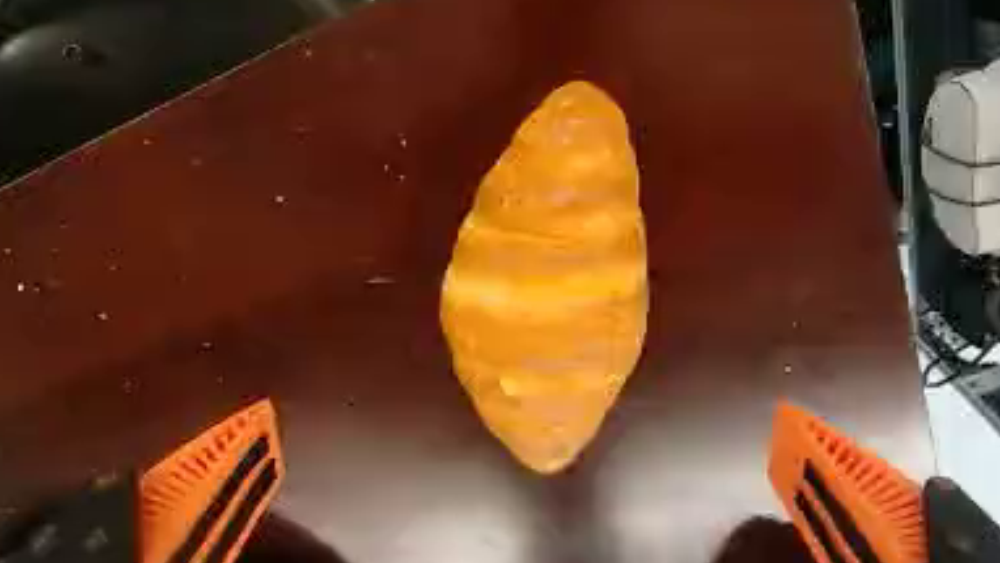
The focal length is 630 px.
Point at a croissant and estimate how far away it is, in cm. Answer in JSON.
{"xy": [543, 284], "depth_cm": 18.2}
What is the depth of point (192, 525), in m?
0.134
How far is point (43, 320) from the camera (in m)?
0.244
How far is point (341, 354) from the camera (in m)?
0.244
